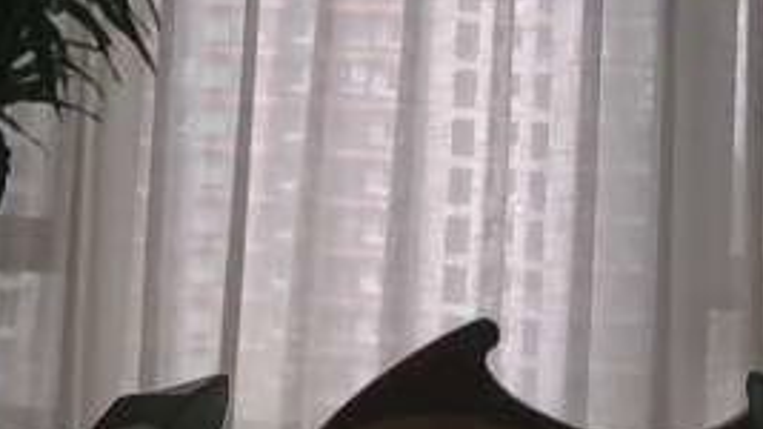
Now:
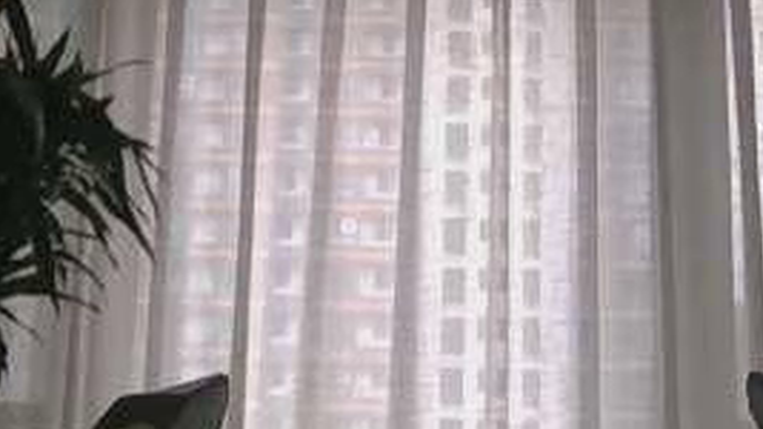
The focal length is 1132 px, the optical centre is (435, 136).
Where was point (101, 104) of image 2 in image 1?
out of view
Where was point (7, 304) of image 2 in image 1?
[10, 111]
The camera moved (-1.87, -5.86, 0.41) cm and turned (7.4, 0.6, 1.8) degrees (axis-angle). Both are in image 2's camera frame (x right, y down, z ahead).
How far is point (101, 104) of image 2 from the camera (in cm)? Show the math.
Match in image 1: out of view, so can't triangulate
Estimated depth ≈ 199.2 cm
